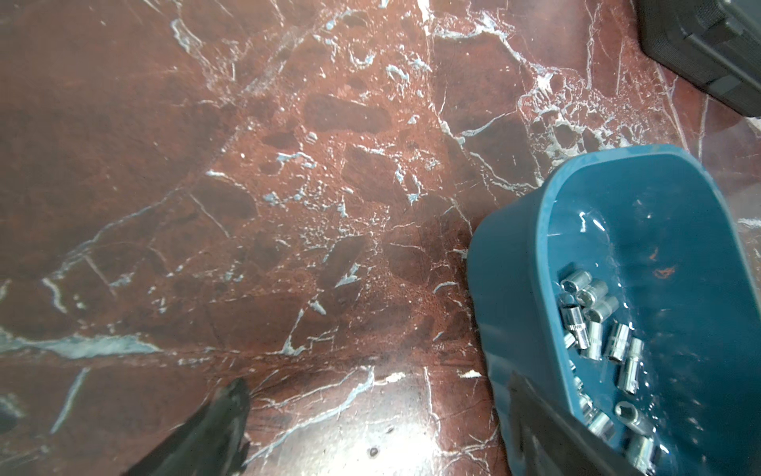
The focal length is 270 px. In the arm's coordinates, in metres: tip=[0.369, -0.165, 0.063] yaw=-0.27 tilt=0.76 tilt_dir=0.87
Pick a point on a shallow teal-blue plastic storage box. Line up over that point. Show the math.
Shallow teal-blue plastic storage box: at (627, 215)
Going straight down, the gripper lands at: (347, 360)
Gap right in the image ≈ 0.206 m
Gap up in the image ≈ 0.086 m
Image right, in the arm's axes = (cos(yaw), sin(yaw)) = (cos(-0.27), sin(-0.27)) = (0.964, -0.267)
Image up, in the arm's axes = (-sin(yaw), cos(yaw)) = (0.267, 0.964)
Move = gap right × image right + gap up × image up = 0.206 × (0.964, -0.267) + 0.086 × (0.267, 0.964) = (0.222, 0.028) m
Target = tip + move = (0.369, -0.165) + (0.222, 0.028) = (0.591, -0.137) m
Distance to move = √(0.222² + 0.028²) = 0.224 m
Already lined up (within 0.02 m)? 0.224 ≥ 0.02, so no
